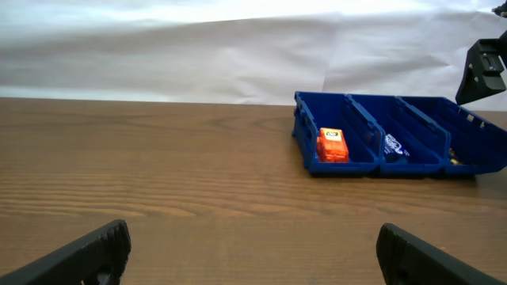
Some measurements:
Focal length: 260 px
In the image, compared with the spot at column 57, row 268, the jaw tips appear higher.
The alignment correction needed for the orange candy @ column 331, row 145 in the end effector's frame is 110 millimetres to the right and 105 millimetres down.
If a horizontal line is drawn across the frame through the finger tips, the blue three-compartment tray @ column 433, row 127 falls above it.
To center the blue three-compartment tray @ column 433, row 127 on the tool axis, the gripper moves 264 millimetres to the right and 77 millimetres down.
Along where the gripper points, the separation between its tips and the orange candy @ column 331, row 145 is 288 millimetres.
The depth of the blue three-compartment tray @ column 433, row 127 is 388 millimetres.
